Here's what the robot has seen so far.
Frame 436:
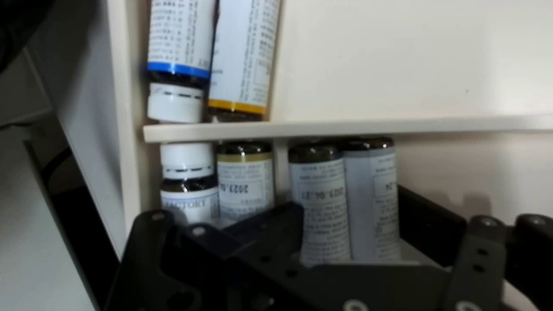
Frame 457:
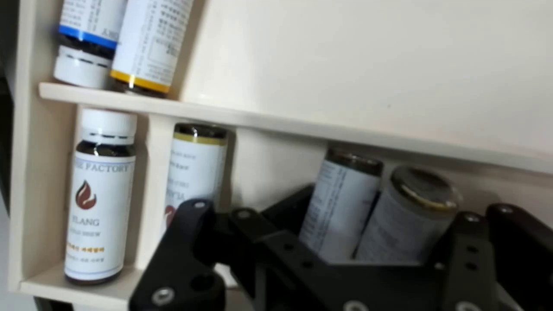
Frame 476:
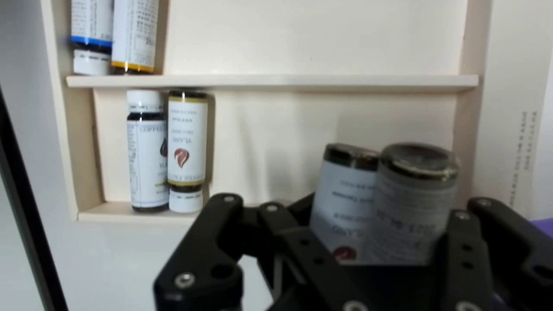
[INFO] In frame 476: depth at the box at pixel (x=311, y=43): 20.3cm
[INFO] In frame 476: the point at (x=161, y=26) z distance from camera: 20.4cm
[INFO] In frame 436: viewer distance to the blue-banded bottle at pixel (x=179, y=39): 11.0cm
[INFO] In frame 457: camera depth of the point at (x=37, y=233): 13.5cm
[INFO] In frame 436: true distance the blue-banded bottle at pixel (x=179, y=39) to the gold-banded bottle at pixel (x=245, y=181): 5.8cm
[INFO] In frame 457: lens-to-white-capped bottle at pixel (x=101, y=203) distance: 13.1cm
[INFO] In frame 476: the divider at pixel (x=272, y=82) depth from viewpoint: 19.0cm
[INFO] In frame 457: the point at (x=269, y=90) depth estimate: 14.1cm
